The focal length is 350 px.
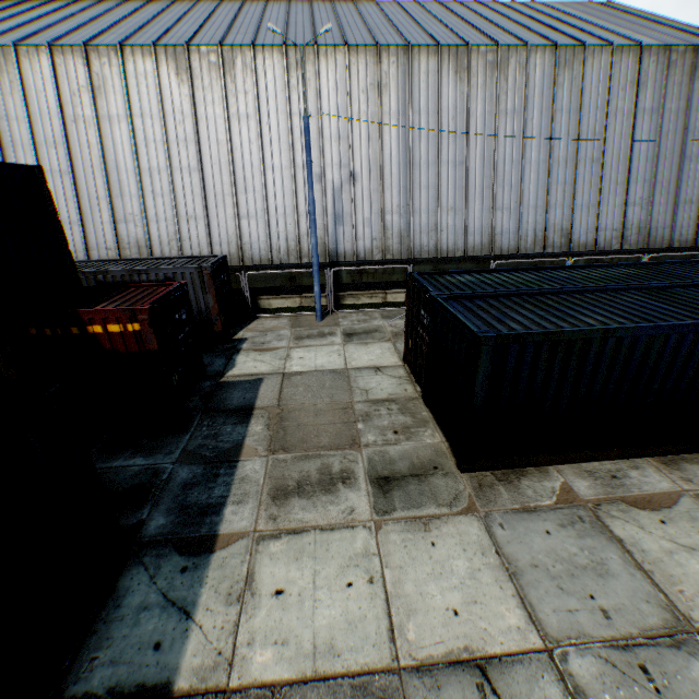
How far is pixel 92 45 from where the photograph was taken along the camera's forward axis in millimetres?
15500

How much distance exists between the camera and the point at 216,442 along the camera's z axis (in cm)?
818

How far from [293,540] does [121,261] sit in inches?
545

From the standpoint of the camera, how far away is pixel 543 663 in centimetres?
424

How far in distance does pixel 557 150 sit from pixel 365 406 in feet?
57.8

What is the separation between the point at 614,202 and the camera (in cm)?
1853

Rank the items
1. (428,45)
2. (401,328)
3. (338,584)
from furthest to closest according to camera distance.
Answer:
(428,45), (401,328), (338,584)

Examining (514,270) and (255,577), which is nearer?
(255,577)

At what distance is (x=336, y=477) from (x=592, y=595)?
4352 millimetres

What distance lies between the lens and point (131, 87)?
51.9 ft

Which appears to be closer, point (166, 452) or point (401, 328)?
point (166, 452)

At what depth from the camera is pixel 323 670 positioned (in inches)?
167

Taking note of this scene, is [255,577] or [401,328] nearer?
[255,577]

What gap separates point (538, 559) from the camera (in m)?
5.42

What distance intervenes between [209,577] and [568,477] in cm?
673

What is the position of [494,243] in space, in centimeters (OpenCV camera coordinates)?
(763, -562, 1844)

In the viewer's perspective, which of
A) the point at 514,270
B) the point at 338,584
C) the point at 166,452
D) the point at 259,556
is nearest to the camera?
the point at 338,584

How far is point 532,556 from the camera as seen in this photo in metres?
5.47

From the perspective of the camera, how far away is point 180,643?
4.52 metres

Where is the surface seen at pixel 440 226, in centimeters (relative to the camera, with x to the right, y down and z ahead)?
(471, -635, 1806)

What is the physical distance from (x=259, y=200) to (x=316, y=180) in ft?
9.68

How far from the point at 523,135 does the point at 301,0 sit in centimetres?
1894

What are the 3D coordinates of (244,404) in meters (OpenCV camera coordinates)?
(-2.91, 1.52, 9.64)
